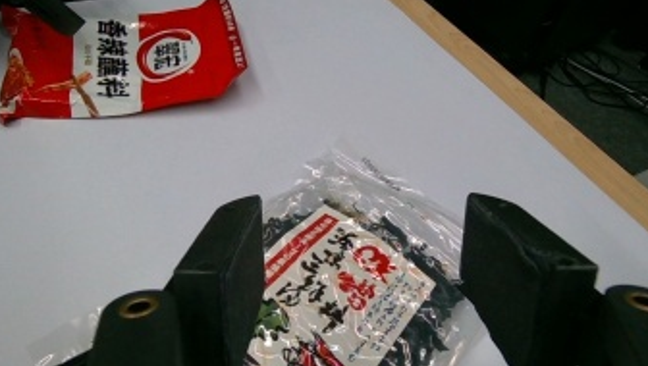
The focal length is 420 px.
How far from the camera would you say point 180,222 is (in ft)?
1.037

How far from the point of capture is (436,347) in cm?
26.2

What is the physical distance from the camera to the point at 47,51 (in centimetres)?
39.2

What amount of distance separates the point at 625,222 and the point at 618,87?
65.30 inches

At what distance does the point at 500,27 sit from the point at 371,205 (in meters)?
1.524

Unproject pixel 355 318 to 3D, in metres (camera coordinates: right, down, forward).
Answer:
(0.020, 0.085, 0.260)

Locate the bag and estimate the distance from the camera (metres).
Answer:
(344, 303), 0.265 metres

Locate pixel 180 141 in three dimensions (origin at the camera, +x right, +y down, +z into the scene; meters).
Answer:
(-0.124, -0.036, 0.365)

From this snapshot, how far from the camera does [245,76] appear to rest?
1.409 feet

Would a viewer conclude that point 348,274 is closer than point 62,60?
Yes

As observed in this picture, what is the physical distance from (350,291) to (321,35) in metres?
0.325

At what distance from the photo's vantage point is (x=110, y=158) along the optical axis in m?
0.345

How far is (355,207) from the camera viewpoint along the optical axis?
324 mm

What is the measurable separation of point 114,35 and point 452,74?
14.14 inches

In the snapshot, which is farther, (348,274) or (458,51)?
(458,51)

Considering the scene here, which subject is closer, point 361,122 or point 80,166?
point 80,166

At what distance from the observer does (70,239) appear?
29.7 cm

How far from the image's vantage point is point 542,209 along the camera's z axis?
36.5 cm
